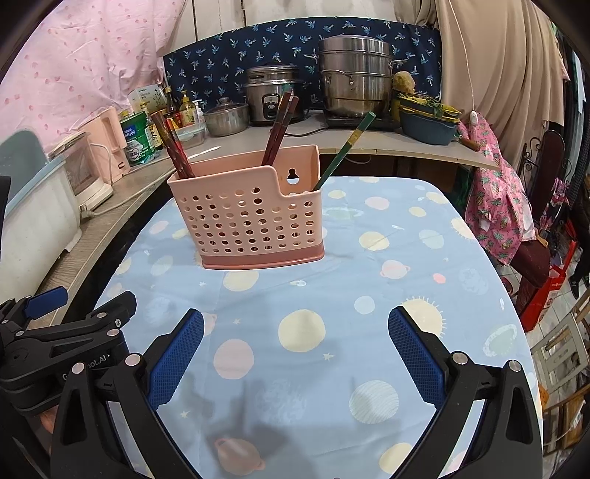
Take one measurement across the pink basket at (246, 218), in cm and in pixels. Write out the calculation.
Physical size ≈ 15.8 cm
Edges: (241, 153), (255, 268)
Apparent size = √((255 − 241)² + (268 − 153)²) = 116 px
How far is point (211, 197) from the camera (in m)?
0.251
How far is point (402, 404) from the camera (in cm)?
16.6
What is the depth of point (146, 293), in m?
0.296
